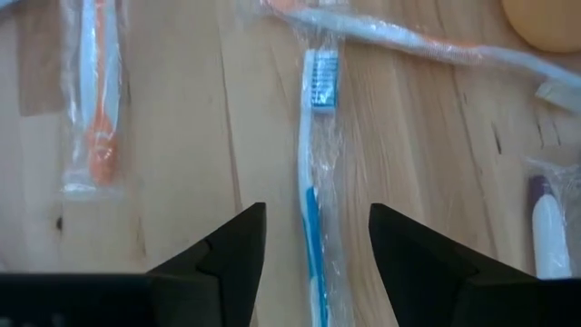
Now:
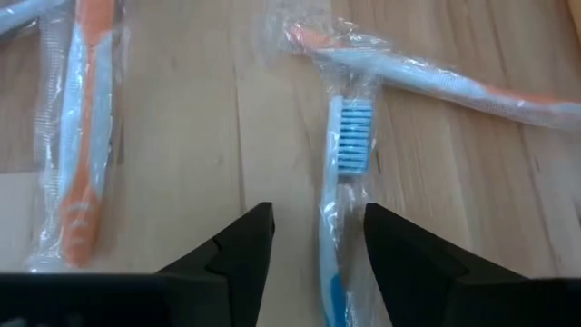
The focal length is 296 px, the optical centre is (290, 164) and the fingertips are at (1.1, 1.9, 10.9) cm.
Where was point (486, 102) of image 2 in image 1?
[423, 50]
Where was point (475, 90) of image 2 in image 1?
[414, 42]
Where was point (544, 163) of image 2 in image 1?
[471, 99]
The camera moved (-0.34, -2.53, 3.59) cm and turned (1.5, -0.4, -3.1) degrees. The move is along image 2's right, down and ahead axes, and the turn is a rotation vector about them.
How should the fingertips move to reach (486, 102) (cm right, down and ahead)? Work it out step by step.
Same point in image 1: (423, 50)
Lens distortion: small
Without the rotation = (423, 50) rotated by (-1.5, 0.4, 3.1) degrees = (430, 66)
Shift in x = 430 - 486 = -56 px
Pixels from centre = 430 - 290 = 140 px
Depth = (focal length · move right - pixels from centre · move ahead) / shift = (296 · (-0.34) - 140 · 3.59) / (-56) = (-100.64 - 502.6) / (-56) = -603.24 / (-56) = 10.8 cm
Right of the camera = (x - centre x) · depth / focal length = (486 - 290) · 10.8 / 296 = 7.2 cm
Down from the camera = (y - centre y) · depth / focal length = (102 - 164) · 10.8 / 296 = -2.3 cm
Offset = (right, down, depth) - fingertips = (7.2, -2.3, 10.8) - (1.1, 1.9, 10.9) = (6.1, -4.2, -0.1) cm
Is that point where the fingertips would close? no
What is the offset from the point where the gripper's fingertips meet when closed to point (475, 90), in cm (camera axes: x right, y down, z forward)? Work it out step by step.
Same point in image 1: (414, 42)
Lens distortion: small
Without the rotation = (414, 42) rotated by (-1.5, 0.4, 3.1) degrees = (421, 57)
Shift in x = 421 - 475 = -54 px
Pixels from centre = 421 - 290 = 131 px
Depth = (focal length · move right - pixels from centre · move ahead) / shift = (296 · (-0.34) - 131 · 3.59) / (-54) = (-100.64 - 470.29) / (-54) = -570.93 / (-54) = 10.6 cm
Right of the camera = (x - centre x) · depth / focal length = (475 - 290) · 10.6 / 296 = 6.6 cm
Down from the camera = (y - centre y) · depth / focal length = (90 - 164) · 10.6 / 296 = -2.6 cm
Offset = (right, down, depth) - fingertips = (6.6, -2.6, 10.6) - (1.1, 1.9, 10.9) = (5.5, -4.5, -0.3) cm
Is that point where the fingertips would close? no
